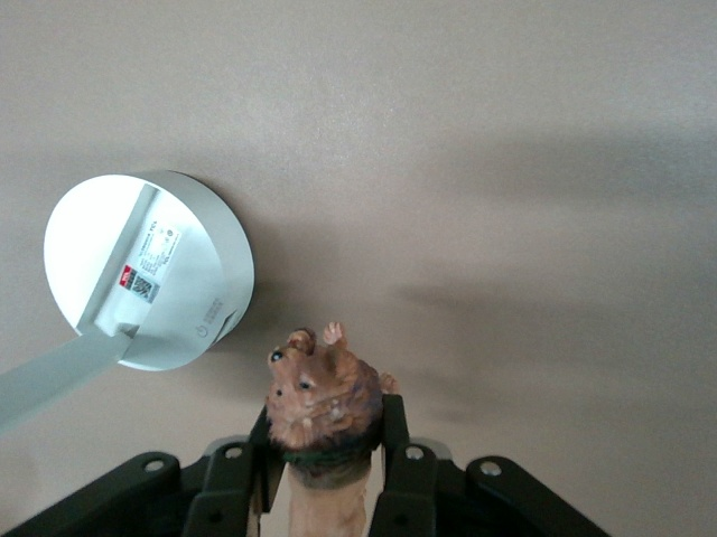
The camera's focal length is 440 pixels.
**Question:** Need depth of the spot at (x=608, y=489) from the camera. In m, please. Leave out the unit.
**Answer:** 0.262

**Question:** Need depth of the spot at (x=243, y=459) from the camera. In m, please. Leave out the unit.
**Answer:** 0.114

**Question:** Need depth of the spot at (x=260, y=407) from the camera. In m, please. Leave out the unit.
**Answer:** 0.298

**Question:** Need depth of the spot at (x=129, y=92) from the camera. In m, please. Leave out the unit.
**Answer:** 0.253

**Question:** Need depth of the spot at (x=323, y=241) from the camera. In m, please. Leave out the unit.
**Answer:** 0.255

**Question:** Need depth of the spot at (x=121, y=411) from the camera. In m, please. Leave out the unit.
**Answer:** 0.324

